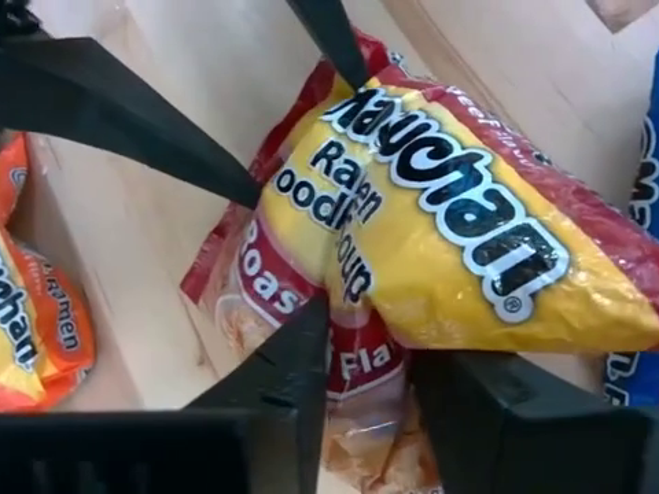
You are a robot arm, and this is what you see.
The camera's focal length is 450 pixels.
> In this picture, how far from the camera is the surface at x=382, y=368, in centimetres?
9.0 centimetres
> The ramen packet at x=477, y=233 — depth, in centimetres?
7.8 centimetres
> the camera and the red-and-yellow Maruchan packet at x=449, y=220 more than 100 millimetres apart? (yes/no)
no
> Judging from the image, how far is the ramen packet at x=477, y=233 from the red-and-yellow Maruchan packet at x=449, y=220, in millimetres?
6 millimetres
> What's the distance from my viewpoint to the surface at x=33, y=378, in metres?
0.190 metres
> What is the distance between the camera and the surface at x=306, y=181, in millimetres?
107 millimetres
